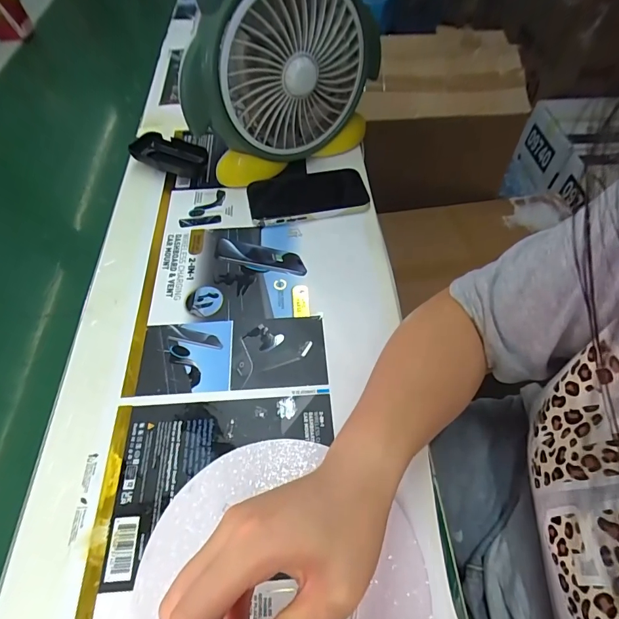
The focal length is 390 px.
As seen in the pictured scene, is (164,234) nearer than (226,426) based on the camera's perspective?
No

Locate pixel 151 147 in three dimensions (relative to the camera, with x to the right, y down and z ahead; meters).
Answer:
(-0.234, -0.240, 0.582)

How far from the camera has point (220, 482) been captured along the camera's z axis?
0.299 metres

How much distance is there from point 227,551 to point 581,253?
0.919ft

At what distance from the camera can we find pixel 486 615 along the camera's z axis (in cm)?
36.9

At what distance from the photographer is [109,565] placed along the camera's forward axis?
0.961ft

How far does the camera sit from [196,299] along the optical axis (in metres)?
0.432

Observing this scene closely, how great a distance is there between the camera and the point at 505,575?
37.1 centimetres

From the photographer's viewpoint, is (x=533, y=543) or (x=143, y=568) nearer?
(x=143, y=568)

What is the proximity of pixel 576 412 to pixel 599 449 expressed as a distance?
3.2cm

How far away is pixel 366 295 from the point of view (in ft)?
1.469

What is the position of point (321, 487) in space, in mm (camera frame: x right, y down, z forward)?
(6, 94, 206)

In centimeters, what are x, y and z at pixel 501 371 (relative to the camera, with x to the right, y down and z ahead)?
(16.6, 5.4, 34.3)

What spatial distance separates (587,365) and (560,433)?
2.13 inches

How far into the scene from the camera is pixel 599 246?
259 millimetres

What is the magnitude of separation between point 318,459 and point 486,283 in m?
0.200

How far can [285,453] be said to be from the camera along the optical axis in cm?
31.1

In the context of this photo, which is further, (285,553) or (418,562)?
(418,562)

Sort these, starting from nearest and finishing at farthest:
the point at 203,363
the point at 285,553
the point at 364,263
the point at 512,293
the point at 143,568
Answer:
the point at 285,553, the point at 143,568, the point at 512,293, the point at 203,363, the point at 364,263

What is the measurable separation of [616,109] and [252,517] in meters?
1.892

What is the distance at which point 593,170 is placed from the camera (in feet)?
4.469

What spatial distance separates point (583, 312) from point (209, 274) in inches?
13.99

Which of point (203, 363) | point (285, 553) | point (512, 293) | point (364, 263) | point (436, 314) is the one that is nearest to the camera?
point (285, 553)
